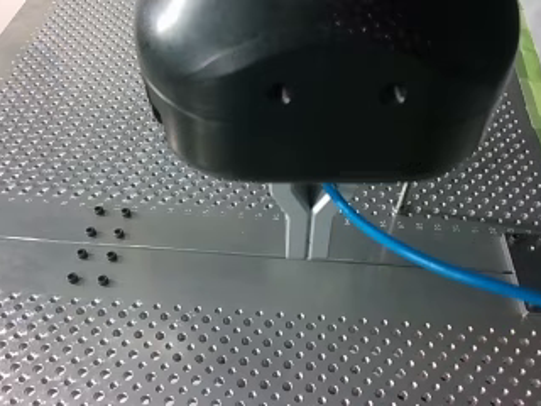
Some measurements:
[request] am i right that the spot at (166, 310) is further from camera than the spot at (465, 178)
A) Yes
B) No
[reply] B)
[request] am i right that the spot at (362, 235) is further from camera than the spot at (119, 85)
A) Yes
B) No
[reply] B)
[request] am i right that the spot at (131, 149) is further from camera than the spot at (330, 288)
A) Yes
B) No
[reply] A)
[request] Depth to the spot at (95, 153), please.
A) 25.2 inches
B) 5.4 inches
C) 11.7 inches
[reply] A)
